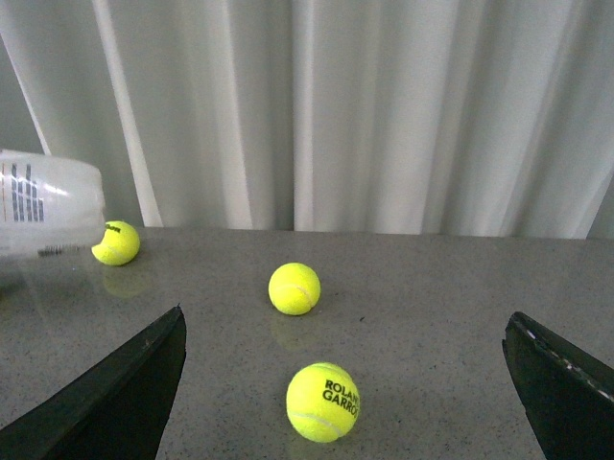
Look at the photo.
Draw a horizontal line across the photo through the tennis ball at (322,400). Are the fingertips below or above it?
Above.
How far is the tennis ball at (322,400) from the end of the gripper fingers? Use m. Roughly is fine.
About 0.25 m.
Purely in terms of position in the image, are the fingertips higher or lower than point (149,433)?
Higher.
